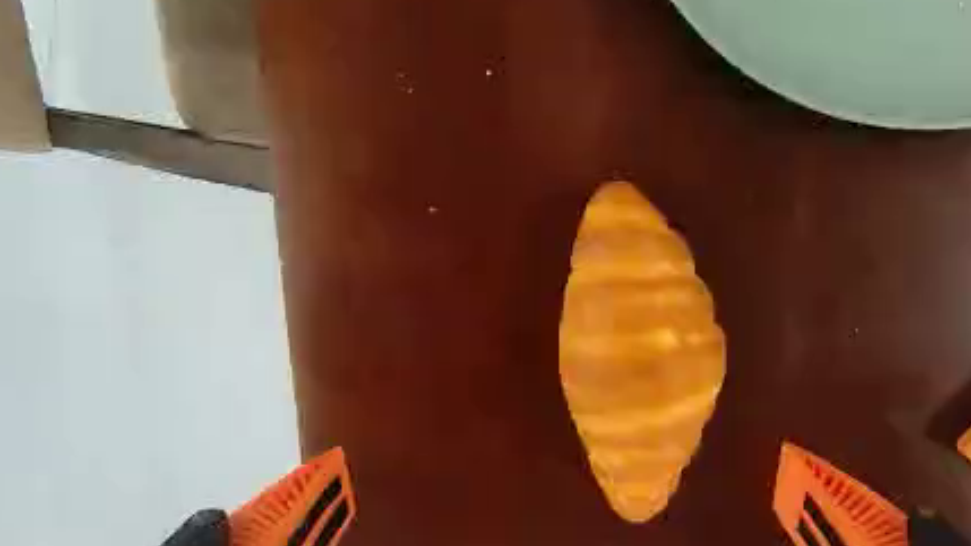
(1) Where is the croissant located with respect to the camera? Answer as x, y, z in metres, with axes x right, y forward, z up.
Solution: (0.031, 0.199, 0.002)
